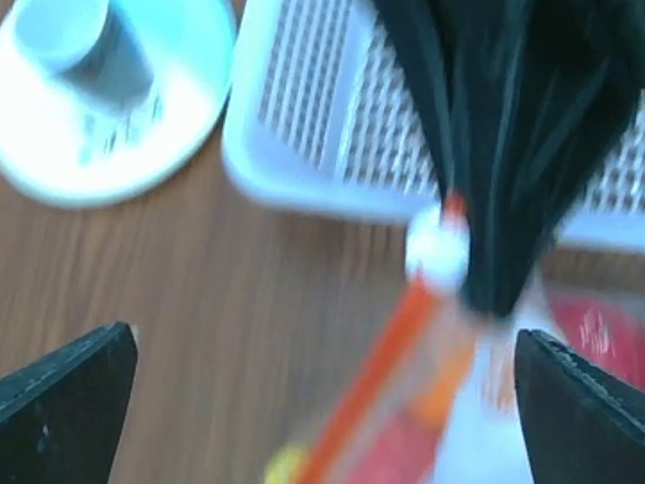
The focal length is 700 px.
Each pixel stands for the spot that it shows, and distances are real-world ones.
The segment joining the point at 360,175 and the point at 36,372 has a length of 37 cm.
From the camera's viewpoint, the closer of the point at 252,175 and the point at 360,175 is the point at 252,175.
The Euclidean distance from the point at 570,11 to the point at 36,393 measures 15 cm.
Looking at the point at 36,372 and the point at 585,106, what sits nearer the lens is the point at 36,372.
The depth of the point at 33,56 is 44 cm.
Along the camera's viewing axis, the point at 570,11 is 18 cm out.
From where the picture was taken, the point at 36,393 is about 11 cm away.
